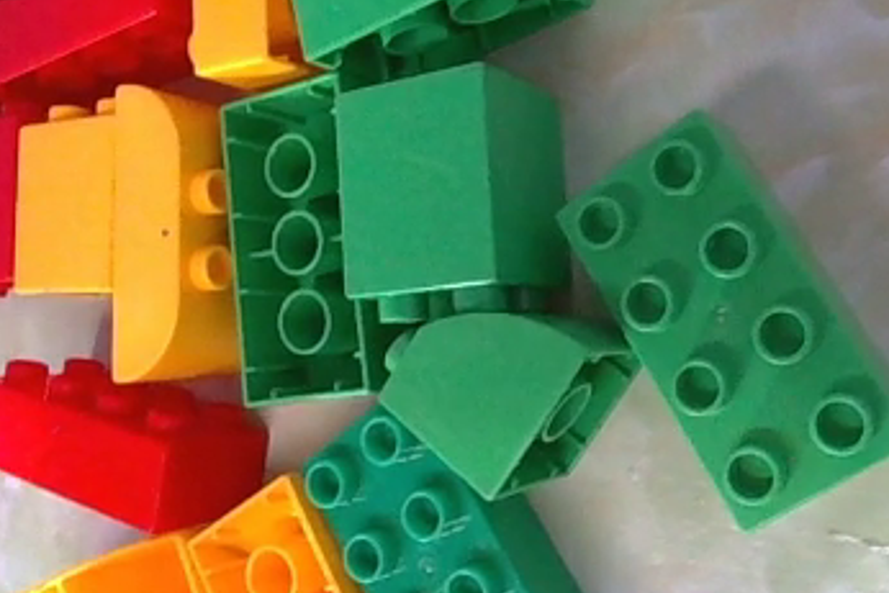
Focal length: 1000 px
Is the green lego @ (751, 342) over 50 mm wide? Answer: no
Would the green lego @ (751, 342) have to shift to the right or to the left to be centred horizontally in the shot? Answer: left
